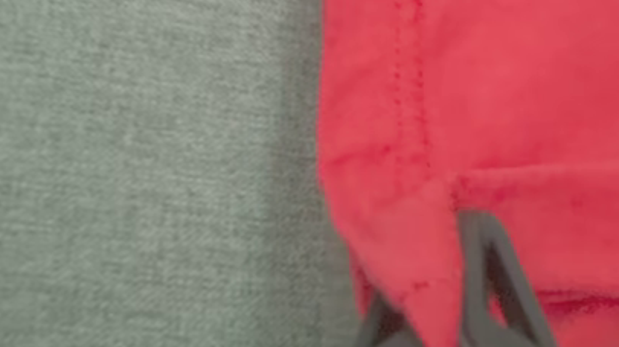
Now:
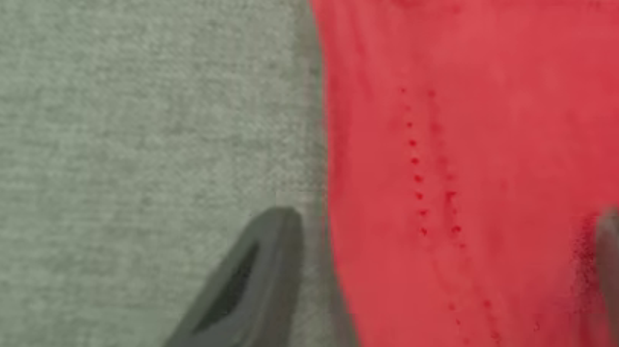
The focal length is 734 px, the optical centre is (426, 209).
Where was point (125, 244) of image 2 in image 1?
out of view
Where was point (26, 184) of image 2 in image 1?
out of view
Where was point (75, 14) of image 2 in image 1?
out of view
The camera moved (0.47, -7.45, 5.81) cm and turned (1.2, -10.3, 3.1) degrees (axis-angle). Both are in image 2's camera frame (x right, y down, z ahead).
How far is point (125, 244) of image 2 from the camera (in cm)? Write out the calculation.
Same point in image 1: out of view, so can't triangulate
Depth ~ 9.8 cm
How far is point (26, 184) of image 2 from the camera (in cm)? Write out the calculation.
Same point in image 1: out of view, so can't triangulate
Depth ~ 9.9 cm
